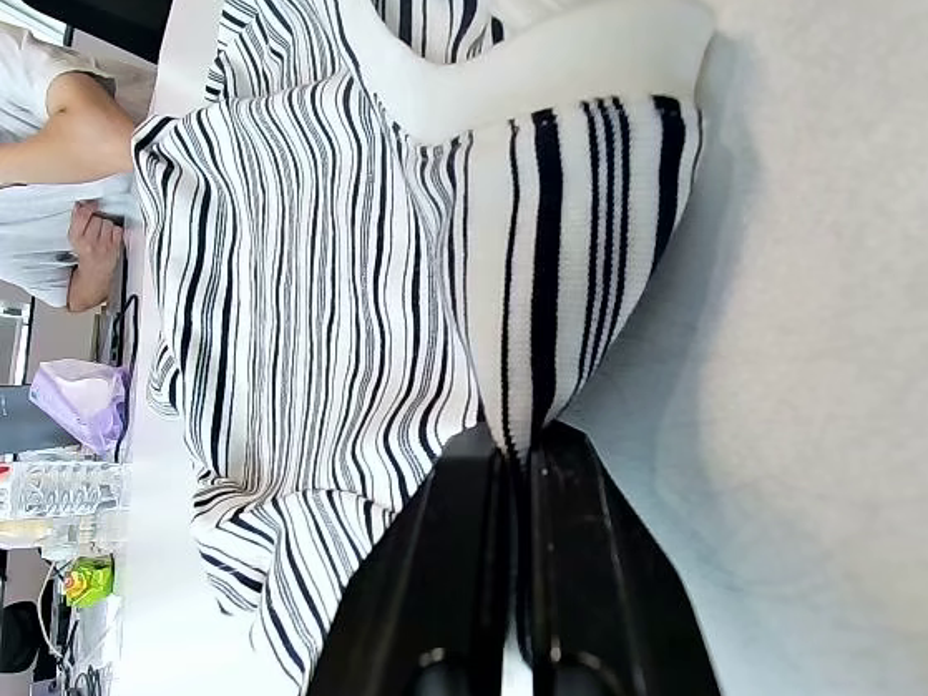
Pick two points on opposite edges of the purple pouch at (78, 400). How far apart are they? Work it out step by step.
Actual size ≈ 9.0 cm
Edge pixels: (72, 433), (86, 363)
Size in pixels = √((86 - 72)² + (433 - 363)²) = 71 px
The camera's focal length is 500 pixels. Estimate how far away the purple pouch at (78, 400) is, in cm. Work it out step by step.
Distance = focal length × actual size / size in pixels = 500 × 9.0 / 71 = 63.4 cm
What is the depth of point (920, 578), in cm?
6.8
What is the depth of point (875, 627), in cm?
7.1
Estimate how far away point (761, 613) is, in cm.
8.0
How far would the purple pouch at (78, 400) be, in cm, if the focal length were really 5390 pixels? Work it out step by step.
Distance = focal length × actual size / size in pixels = 5390 × 9.0 / 71 = 683.2 cm
